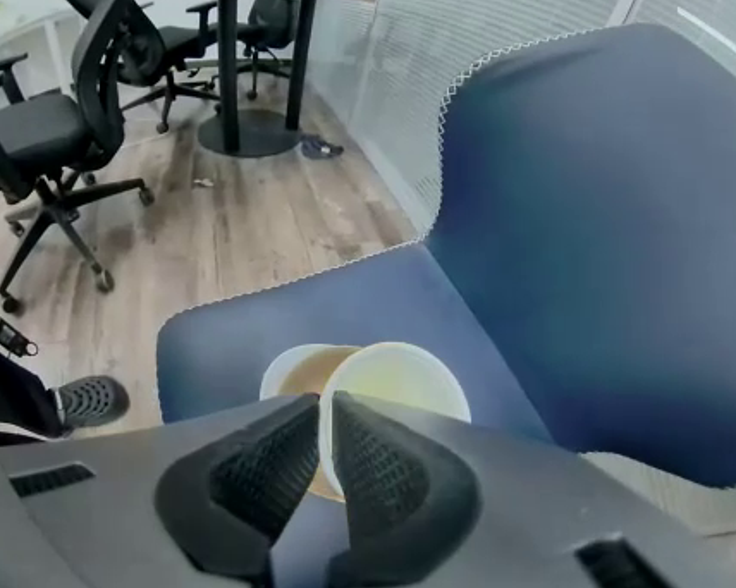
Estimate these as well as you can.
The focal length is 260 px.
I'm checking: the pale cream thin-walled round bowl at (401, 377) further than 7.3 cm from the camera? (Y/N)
Y

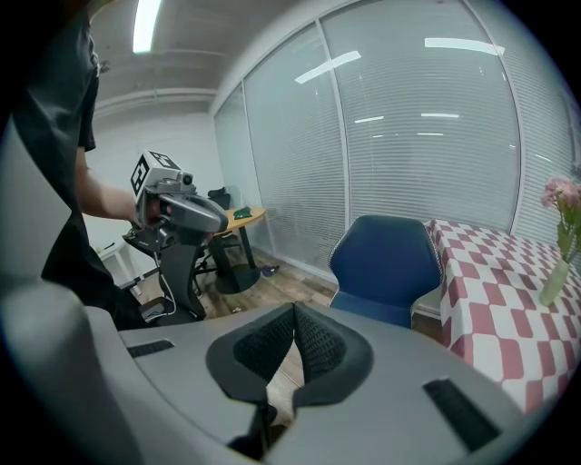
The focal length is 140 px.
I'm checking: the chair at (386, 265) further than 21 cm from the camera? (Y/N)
Y

